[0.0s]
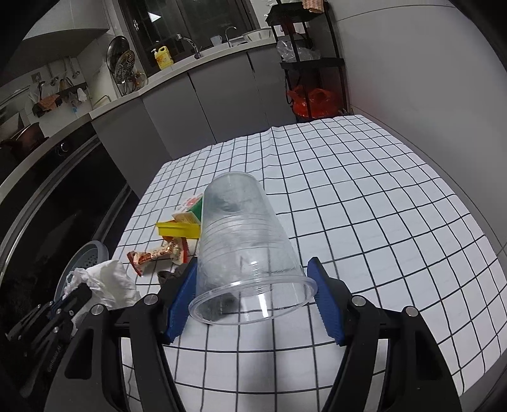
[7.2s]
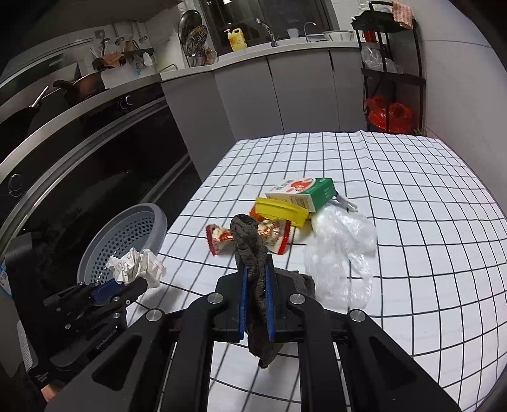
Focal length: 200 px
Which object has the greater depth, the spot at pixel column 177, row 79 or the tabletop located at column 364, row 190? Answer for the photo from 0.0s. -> spot at pixel column 177, row 79
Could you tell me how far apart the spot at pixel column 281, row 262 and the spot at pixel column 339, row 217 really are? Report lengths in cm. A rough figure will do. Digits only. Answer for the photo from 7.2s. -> 9
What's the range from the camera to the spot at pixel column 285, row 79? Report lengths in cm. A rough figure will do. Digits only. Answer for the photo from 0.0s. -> 88
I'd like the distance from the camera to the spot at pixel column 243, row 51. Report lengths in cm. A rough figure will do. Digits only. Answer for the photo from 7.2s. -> 122
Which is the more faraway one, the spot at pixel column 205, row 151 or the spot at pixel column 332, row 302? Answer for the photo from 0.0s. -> spot at pixel column 205, row 151
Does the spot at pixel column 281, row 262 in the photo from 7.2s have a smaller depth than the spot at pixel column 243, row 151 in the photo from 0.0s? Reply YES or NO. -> YES
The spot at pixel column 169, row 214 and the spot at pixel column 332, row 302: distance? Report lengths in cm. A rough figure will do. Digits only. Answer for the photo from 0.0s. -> 38
